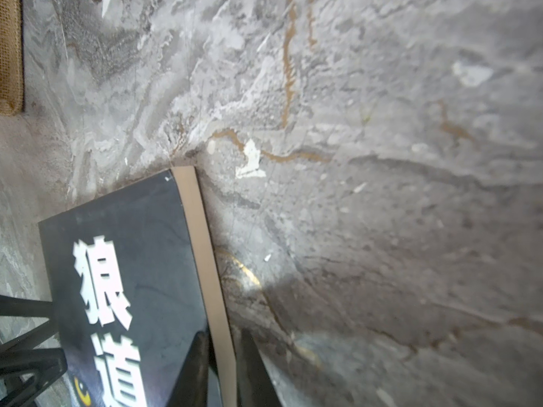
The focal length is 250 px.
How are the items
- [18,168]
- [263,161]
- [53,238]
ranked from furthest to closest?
[18,168], [53,238], [263,161]

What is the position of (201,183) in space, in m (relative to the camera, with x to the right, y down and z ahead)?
(-0.030, -0.008, 0.104)

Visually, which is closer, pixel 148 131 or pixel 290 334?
pixel 290 334

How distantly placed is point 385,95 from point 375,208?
0.094 ft

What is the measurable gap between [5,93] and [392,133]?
0.276 metres

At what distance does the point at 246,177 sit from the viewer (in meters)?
0.095

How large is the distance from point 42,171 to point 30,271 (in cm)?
10.4

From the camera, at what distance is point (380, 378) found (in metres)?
0.083

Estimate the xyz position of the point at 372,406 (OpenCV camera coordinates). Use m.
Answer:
(0.029, 0.058, 0.085)

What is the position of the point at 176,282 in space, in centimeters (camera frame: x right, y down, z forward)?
(-3.8, 2.9, 9.6)

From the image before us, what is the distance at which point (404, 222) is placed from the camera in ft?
0.250

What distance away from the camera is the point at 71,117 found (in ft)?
0.478

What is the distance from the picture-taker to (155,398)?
11.1 cm

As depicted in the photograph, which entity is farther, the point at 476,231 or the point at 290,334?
the point at 290,334

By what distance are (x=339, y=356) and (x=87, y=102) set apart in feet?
0.572

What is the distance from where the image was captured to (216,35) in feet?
0.307

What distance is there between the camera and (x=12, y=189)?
207 mm

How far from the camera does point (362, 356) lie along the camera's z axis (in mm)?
84

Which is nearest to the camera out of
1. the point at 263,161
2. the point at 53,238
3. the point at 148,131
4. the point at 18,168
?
the point at 263,161

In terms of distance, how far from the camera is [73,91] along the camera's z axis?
0.141 meters

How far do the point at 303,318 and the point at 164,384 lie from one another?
7.1cm

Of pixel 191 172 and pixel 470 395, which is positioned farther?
pixel 191 172

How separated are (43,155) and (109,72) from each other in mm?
106
